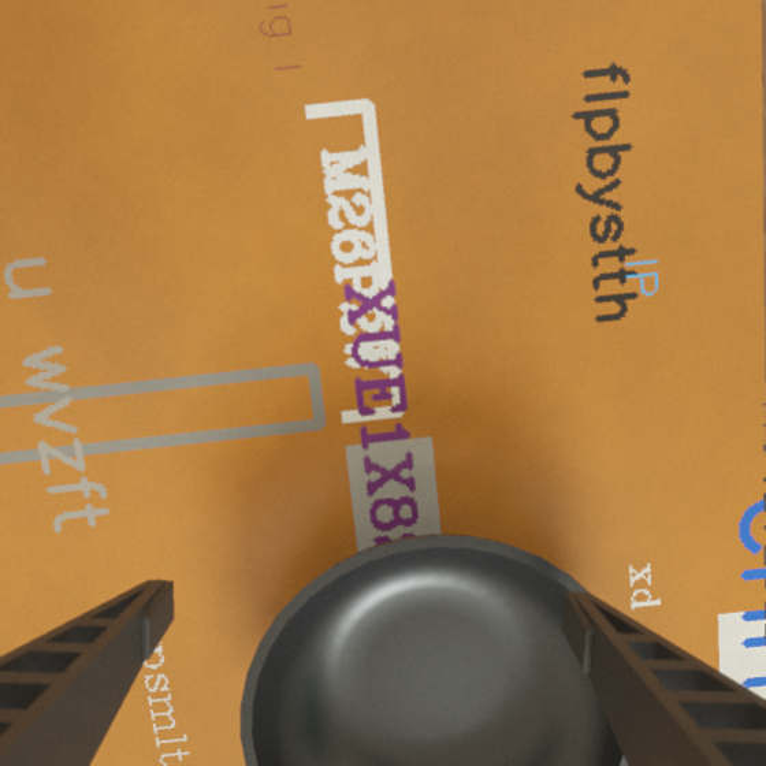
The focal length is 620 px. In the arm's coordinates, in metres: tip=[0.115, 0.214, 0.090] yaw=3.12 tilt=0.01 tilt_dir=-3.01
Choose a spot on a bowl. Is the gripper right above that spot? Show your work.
Bowl: pixel (426, 665)
Going straight down, the gripper lands at: (369, 565)
Offset right in the picture ≈ 0.018 m
Offset up in the picture ≈ -0.036 m
Picture right, in the arm's axes = (cos(yaw), sin(yaw)) = (cos(3.12), sin(3.12)) = (-1.000, 0.022)
Picture up, in the arm's axes = (-sin(yaw), cos(yaw)) = (-0.022, -1.000)
Move = offset right * picture right + offset up * picture up = 0.018 * (-1.000, 0.022) + (-0.036) * (-0.022, -1.000) = (-0.017, 0.036) m
New position = tip + move = (0.115, 0.214) + (-0.017, 0.036) = (0.098, 0.250) m
Distance to move = sqrt((-0.017)^2 + 0.036^2) = 0.040 m
Lined up (within 0.02 m)? 0.040 >= 0.02, so no
